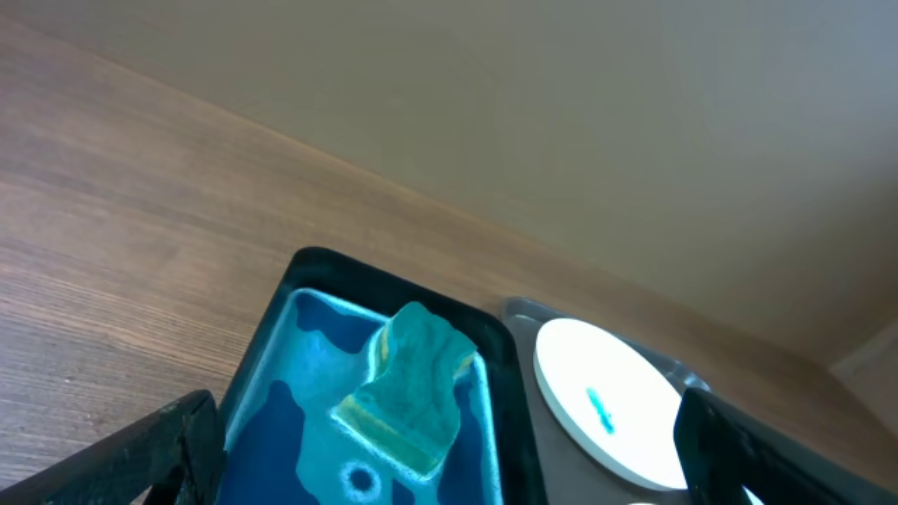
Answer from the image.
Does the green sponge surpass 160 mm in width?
no

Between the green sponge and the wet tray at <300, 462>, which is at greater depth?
green sponge

